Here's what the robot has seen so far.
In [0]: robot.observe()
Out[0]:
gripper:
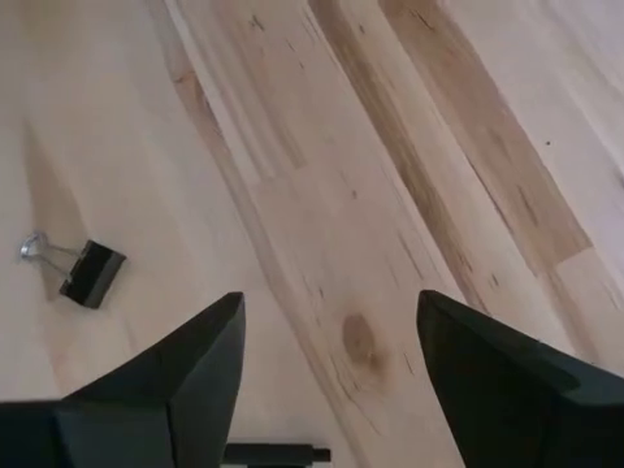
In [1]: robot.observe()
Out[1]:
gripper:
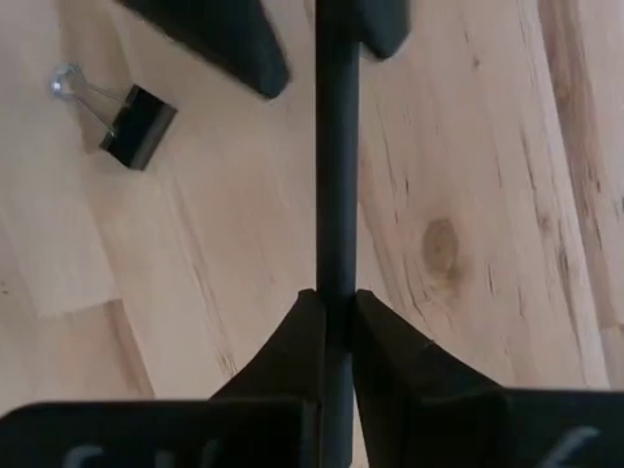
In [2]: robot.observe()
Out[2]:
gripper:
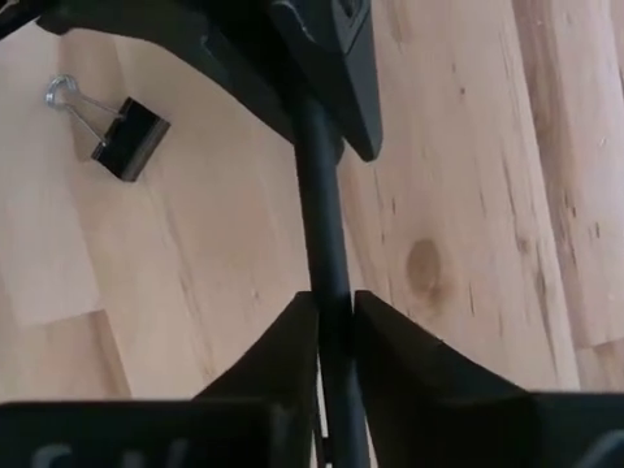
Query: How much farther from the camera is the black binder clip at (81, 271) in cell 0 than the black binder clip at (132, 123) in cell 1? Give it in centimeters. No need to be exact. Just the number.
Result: 4
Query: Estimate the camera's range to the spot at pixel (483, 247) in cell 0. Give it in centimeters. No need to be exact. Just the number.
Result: 25
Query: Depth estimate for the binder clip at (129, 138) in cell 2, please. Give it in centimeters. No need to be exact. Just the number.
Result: 18
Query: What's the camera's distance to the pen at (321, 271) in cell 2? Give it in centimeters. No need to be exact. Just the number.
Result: 10
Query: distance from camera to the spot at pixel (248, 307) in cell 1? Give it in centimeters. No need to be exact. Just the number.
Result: 20
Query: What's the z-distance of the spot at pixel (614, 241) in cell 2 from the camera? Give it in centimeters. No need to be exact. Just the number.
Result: 21
